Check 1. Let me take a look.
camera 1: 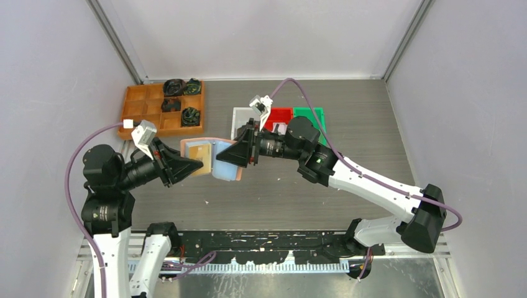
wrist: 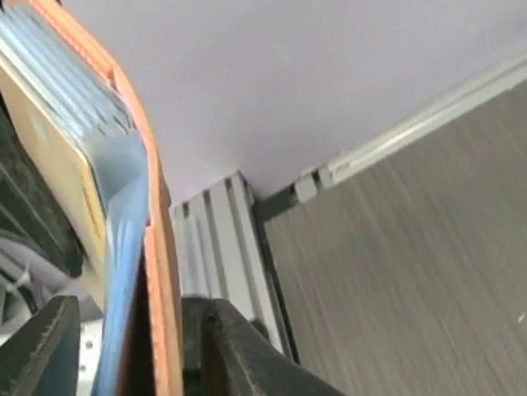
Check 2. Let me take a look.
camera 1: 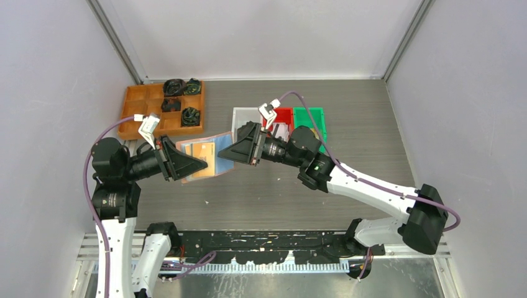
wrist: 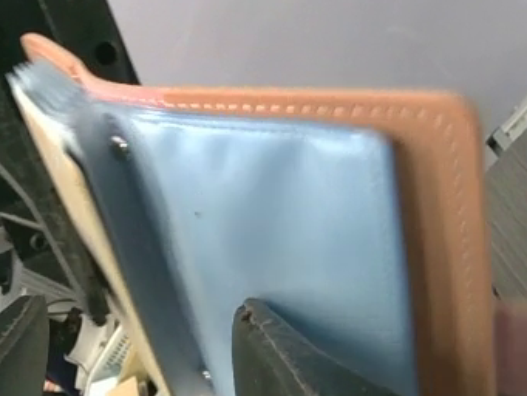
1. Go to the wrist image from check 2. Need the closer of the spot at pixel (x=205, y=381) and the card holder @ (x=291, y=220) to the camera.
card holder @ (x=291, y=220)
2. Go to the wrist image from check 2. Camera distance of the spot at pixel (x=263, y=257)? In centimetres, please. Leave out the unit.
13.1
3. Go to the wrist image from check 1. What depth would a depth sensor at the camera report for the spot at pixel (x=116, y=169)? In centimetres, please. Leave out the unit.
13.1
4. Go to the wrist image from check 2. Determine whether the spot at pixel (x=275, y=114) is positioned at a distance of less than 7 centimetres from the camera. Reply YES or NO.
NO.
